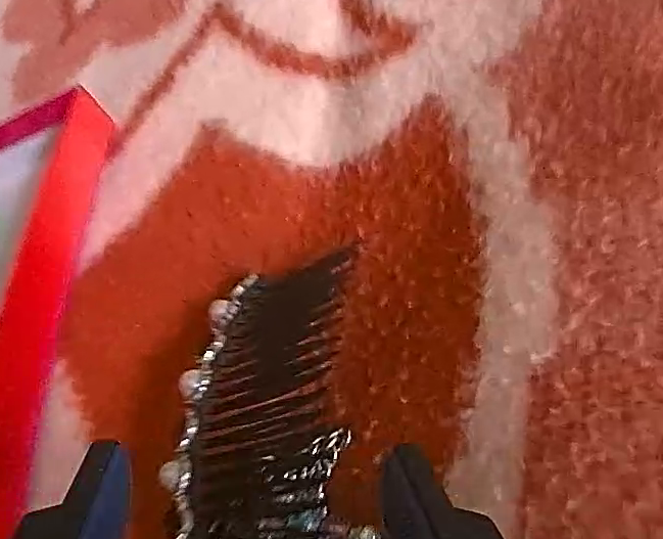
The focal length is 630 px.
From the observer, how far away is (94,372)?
0.642 ft

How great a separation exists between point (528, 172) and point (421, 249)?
0.124ft

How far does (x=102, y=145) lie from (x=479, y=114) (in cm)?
15.5

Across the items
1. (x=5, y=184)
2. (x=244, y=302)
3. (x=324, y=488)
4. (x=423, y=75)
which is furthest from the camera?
(x=5, y=184)

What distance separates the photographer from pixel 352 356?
17.3 centimetres

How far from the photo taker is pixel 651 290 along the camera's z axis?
131 millimetres

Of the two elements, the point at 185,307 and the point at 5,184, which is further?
the point at 5,184

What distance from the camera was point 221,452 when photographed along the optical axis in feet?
0.49

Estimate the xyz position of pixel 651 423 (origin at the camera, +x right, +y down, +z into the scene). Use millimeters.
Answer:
(66, 30, 114)

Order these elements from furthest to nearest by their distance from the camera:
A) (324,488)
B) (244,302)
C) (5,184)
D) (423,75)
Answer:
1. (5,184)
2. (423,75)
3. (244,302)
4. (324,488)

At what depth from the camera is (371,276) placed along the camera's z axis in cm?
18.4

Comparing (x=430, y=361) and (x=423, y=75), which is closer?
(x=430, y=361)

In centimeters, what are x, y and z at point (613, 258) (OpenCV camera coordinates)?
(6.8, -0.3, 14.1)

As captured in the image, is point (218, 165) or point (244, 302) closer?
point (244, 302)

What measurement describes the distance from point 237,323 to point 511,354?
76 millimetres

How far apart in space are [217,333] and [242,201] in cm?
5.9

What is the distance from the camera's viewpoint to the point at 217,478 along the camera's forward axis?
0.476 ft

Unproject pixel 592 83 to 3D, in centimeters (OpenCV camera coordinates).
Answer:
(8.0, -5.6, 17.3)

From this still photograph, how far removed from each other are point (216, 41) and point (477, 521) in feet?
0.78

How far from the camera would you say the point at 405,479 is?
0.10 metres

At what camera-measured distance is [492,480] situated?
0.13m

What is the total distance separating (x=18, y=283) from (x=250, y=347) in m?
0.09

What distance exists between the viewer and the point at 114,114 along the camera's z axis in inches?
10.62
